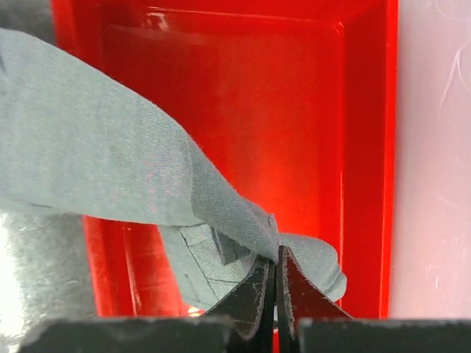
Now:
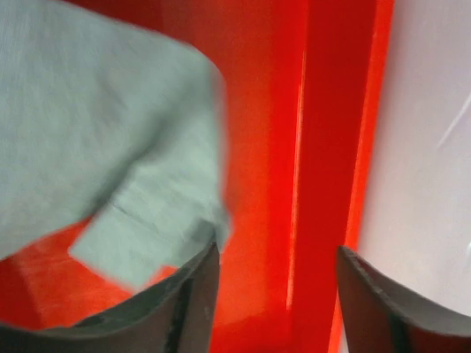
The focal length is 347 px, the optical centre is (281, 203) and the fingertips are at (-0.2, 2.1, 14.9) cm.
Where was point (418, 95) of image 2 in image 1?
[422, 80]
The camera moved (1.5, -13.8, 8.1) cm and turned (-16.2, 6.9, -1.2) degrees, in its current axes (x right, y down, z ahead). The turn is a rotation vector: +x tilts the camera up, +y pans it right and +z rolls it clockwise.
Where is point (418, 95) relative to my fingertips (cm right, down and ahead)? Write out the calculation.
Same point in image 1: (422, 80)
Lens distortion: small
Without the rotation = (422, 80) rotated by (16.2, -6.9, 1.2) degrees = (397, -34)
Parallax in y = -34 - 95 = -129 px
Pixels from centre = -34 - 203 = -237 px
Depth = (focal length * move down - pixels from centre * move ahead) / parallax = (347 * (-13.8) - (-237) * 8.1) / (-129) = (-4788.6 - (-1919.7)) / (-129) = -2868.9 / (-129) = 22.2 cm
Right of the camera = (x - centre x) * depth / focal length = (418 - 281) * 22.2 / 347 = 8.8 cm
Down from the camera = (y - centre y) * depth / focal length = (95 - 203) * 22.2 / 347 = -6.9 cm
Offset = (right, down, depth) - fingertips = (8.8, -6.9, 22.2) - (-0.2, 2.1, 14.9) = (9.0, -9.0, 7.3) cm
Between the fingers? no
